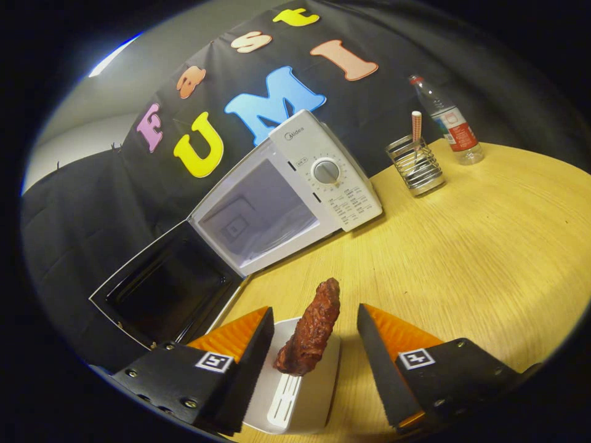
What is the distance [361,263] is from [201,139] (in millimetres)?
925

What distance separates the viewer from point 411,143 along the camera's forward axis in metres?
0.255

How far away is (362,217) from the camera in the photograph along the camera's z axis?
1.050ft

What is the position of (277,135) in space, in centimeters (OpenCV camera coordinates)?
(-3.0, -15.1, 28.1)

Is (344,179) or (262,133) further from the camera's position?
(262,133)

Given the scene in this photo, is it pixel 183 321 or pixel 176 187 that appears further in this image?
pixel 176 187

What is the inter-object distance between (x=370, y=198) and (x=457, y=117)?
0.787 feet

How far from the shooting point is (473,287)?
11.5 centimetres

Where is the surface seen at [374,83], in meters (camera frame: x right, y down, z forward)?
(0.261, -0.575, 0.517)

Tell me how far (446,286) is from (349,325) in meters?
0.110

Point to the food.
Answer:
[310, 331]

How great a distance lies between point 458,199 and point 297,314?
0.980 feet

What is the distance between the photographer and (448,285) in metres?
0.138

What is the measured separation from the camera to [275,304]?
31.5 centimetres

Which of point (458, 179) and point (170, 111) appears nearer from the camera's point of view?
point (458, 179)

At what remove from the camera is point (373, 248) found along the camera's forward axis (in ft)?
0.895

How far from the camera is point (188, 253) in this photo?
41.0cm

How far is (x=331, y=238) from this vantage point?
0.387 metres

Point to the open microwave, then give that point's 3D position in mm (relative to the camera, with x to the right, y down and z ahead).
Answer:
[285,191], at (-19, -63, 358)
